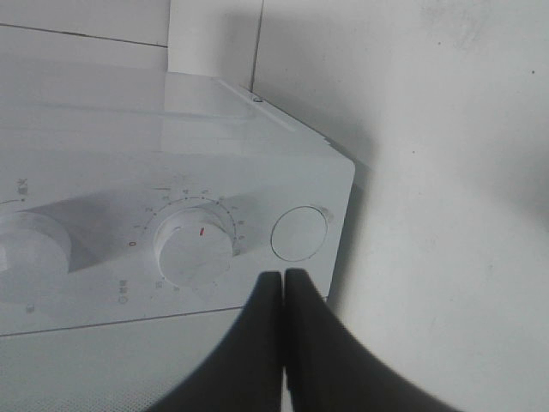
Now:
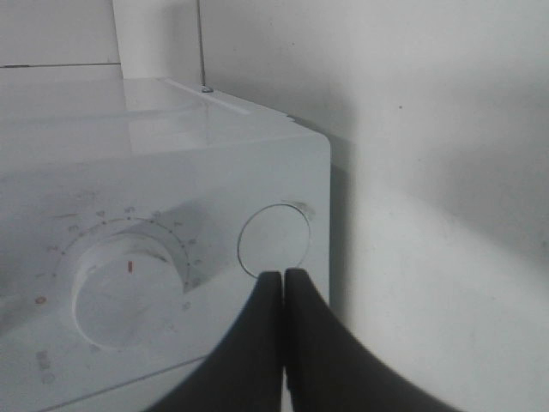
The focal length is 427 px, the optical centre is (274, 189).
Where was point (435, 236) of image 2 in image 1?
[420, 251]
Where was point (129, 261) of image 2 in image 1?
[202, 227]
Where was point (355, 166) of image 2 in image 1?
[370, 188]
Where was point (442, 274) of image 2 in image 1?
[420, 279]
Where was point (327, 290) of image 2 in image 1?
[330, 279]
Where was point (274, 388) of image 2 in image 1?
on the gripper
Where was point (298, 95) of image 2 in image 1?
[335, 122]
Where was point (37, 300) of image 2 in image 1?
[130, 243]
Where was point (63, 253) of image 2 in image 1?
[155, 214]
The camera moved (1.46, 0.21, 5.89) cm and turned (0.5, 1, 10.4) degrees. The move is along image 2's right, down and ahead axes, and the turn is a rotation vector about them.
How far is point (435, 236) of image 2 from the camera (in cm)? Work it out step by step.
Match in image 1: (420, 251)
Lens distortion: small
Without the rotation = (420, 251) rotated by (-0.5, -1, -10.4) degrees = (421, 228)
Parallax in x = 421 - 435 = -14 px
Pixels from centre = 421 - 274 = 147 px
Depth = (focal length * move right - pixels from centre * move ahead) / parallax = (427 * 1.46 - 147 * 5.89) / (-14) = (623.42 - 865.83) / (-14) = -242.41 / (-14) = 17.3 cm
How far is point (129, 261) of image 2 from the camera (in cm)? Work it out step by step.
Match in image 1: (202, 227)
Lens distortion: small
Without the rotation = (202, 227) rotated by (-0.5, -1, -10.4) degrees = (203, 244)
Parallax in x = 203 - 129 = 74 px
Pixels from centre = 203 - 274 = -71 px
Depth = (focal length * move right - pixels from centre * move ahead) / parallax = (427 * 1.46 - (-71) * 5.89) / 74 = (623.42 - (-418.19)) / 74 = 1041.61 / 74 = 14.1 cm
